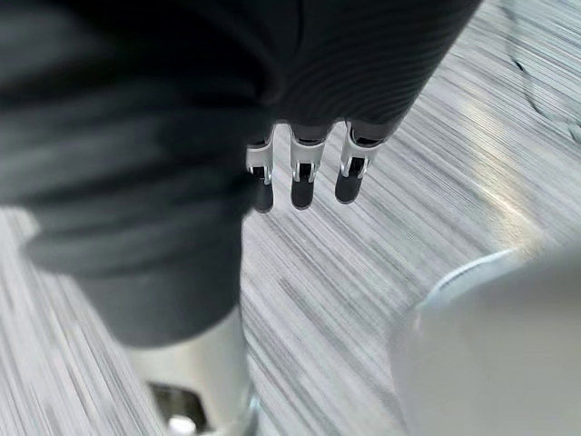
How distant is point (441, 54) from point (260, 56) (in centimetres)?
4.5

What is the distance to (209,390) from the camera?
83 mm

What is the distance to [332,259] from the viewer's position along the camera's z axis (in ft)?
1.96

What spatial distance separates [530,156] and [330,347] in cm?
53.4

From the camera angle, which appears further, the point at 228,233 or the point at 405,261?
the point at 405,261

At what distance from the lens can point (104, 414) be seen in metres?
0.70

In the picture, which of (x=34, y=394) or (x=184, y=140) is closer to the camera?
(x=184, y=140)

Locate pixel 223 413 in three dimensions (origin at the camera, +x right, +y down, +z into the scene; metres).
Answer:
(-0.020, 0.061, 0.091)

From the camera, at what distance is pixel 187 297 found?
6.2 centimetres

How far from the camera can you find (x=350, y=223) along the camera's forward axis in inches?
23.66

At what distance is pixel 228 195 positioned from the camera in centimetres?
6.9

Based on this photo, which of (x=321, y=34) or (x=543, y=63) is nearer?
(x=321, y=34)

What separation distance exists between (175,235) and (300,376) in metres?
0.60

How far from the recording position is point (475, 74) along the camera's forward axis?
58.2 cm

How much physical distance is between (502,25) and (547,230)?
1.481 feet

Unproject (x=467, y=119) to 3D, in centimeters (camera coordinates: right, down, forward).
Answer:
(38.0, -22.9, 57.0)

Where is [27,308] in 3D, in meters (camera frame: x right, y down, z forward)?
(-0.811, 0.249, 0.861)

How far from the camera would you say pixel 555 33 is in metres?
0.55

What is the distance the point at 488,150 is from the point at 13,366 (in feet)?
4.65

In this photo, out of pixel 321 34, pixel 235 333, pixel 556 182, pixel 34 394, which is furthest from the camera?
pixel 34 394

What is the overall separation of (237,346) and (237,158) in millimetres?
56

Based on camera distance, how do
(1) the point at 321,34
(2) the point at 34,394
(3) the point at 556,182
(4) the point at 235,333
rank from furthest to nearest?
(2) the point at 34,394 → (3) the point at 556,182 → (4) the point at 235,333 → (1) the point at 321,34

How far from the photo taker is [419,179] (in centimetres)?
57.7
